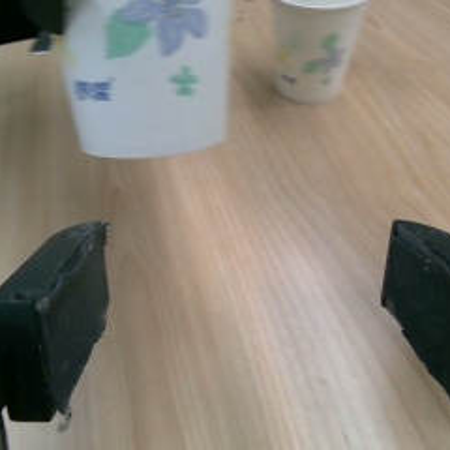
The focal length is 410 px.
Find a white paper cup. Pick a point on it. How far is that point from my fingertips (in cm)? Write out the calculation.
Where the fingertips would meet: pixel (245, 248), depth ≈ 11.2 cm
White paper cup: pixel (317, 23), depth ≈ 27.2 cm
Ahead = object depth − fingertip depth = 27.2 − 11.2 = 16.0 cm
Right of the fingertips ≈ 6.2 cm
Down from the fingertips ≈ -14.1 cm
Total distance = √(ahead² + right² + down²) = √(16.0² + 6.2² + (-14.1)²) = 22.2 cm
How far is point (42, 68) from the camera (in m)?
0.390
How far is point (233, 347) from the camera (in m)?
0.206
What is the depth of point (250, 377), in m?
0.196
